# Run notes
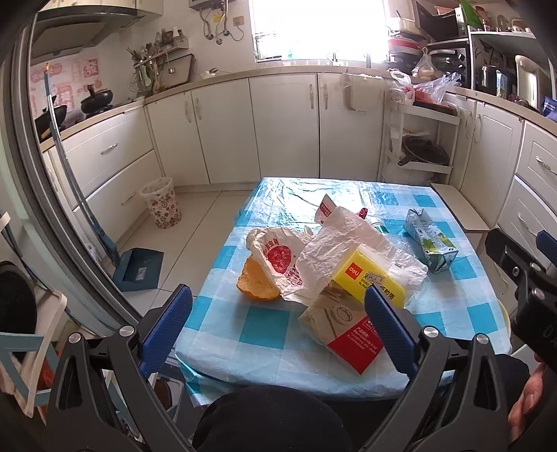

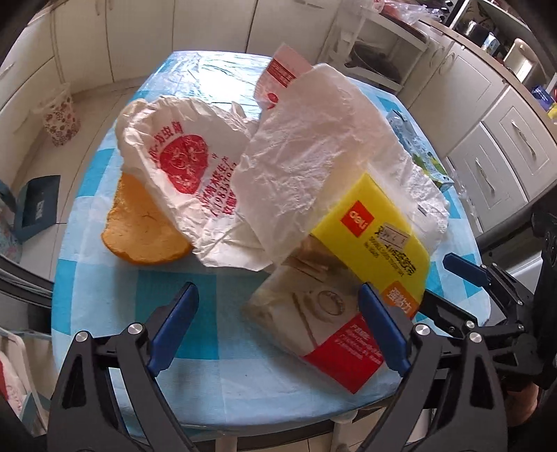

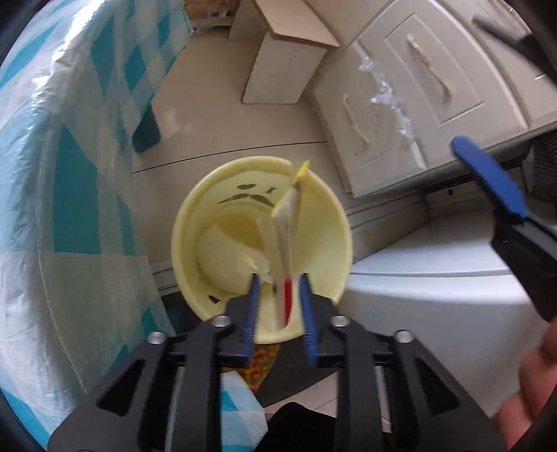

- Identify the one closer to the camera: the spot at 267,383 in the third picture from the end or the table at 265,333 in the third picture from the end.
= spot at 267,383 in the third picture from the end
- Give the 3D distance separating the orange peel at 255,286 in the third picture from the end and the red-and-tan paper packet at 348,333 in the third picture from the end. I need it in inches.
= 5.7
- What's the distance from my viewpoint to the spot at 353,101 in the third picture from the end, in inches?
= 33.9
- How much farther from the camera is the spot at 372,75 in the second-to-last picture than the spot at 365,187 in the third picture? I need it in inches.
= 9.6
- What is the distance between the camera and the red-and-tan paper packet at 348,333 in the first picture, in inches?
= 7.8
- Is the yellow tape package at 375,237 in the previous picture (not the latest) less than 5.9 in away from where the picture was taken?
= Yep.
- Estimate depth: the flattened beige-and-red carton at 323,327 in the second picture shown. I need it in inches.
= 4.1
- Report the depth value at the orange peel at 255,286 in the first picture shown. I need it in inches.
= 11.5
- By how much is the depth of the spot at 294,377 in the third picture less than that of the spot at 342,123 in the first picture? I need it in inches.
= 23.3
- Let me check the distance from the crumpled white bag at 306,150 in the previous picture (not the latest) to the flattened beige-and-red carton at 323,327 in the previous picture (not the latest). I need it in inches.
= 3.7
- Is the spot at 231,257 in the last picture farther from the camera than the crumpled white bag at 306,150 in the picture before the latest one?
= Yep.
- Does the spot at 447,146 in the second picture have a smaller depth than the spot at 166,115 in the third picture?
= Nope.
